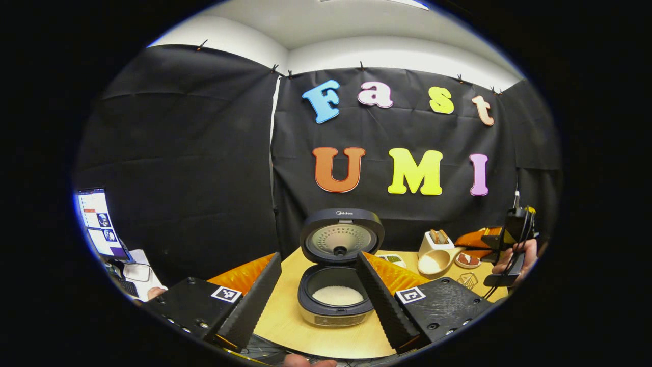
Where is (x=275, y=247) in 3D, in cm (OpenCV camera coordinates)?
(-36.5, 51.9, 107.4)

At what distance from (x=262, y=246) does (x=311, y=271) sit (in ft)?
2.29

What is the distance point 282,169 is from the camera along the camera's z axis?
1014 millimetres

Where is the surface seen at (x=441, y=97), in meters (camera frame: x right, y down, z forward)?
(0.755, -0.642, 0.694)

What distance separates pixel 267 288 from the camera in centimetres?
9.6

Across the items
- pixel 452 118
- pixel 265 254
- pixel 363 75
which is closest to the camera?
pixel 452 118

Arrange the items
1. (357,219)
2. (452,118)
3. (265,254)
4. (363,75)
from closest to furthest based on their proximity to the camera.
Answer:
(357,219) < (452,118) < (363,75) < (265,254)

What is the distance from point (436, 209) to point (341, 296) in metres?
0.75

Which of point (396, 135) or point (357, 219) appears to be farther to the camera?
point (396, 135)

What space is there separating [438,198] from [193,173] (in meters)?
1.32

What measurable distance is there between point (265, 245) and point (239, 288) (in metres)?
1.07

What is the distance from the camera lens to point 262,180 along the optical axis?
0.97 metres

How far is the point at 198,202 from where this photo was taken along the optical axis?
2.066 ft

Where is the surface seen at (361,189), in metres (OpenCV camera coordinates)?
(0.208, 0.028, 0.915)

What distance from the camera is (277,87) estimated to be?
973 mm

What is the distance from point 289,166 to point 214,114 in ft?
1.96

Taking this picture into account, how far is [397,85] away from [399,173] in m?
0.66

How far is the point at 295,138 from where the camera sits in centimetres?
99.7

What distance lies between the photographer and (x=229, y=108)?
0.70 m

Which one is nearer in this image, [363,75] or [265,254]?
[363,75]

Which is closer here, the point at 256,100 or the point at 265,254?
the point at 256,100

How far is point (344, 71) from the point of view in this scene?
2.836ft

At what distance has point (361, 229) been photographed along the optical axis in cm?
37.9
